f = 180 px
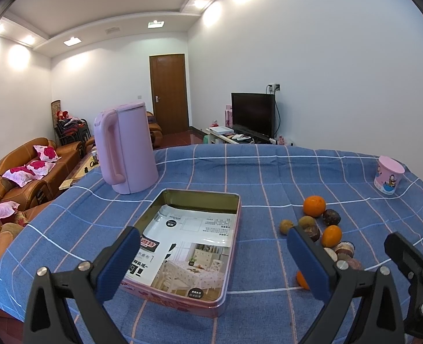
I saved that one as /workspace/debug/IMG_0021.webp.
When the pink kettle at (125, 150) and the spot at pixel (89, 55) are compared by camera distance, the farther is the spot at pixel (89, 55).
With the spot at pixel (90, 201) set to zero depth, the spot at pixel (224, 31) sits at 67.8 in.
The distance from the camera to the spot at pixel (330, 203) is 12.8 in.
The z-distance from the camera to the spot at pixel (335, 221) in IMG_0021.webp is 10.1 in.
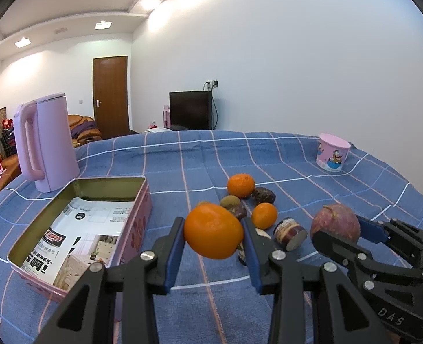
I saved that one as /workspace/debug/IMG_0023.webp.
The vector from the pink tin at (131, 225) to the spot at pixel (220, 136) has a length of 13.8 in.
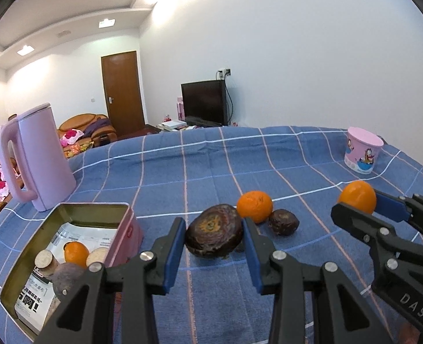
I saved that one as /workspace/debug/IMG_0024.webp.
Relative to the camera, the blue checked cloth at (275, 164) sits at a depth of 14.1 in.
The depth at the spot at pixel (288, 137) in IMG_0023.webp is 19.5 in.
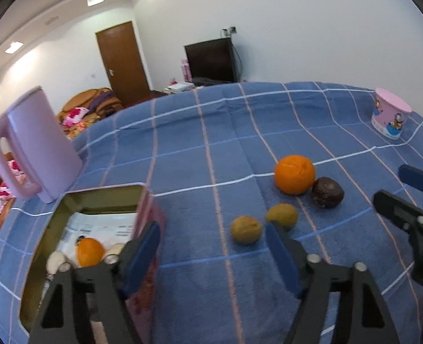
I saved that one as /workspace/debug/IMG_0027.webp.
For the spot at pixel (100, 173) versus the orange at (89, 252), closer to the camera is the orange at (89, 252).
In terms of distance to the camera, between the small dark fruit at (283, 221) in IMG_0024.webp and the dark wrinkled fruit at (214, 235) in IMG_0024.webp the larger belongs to the small dark fruit.
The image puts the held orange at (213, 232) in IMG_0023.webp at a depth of 3.9 in.
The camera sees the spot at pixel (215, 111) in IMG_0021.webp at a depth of 119.8 in.
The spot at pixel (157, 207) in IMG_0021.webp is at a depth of 12.5 in.
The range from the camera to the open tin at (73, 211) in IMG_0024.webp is 8.1 in.
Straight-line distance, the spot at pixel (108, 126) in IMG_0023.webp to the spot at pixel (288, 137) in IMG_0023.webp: 167.7 in.
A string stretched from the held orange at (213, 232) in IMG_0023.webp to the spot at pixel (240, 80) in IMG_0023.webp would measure 62.7 in.
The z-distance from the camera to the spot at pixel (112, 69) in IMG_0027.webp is 118.6 in.
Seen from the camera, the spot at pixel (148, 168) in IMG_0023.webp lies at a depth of 15.3 in.
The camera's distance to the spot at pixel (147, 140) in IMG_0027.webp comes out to 12.2 in.
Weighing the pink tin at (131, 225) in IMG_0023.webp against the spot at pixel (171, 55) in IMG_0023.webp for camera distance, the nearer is the pink tin at (131, 225) in IMG_0023.webp.
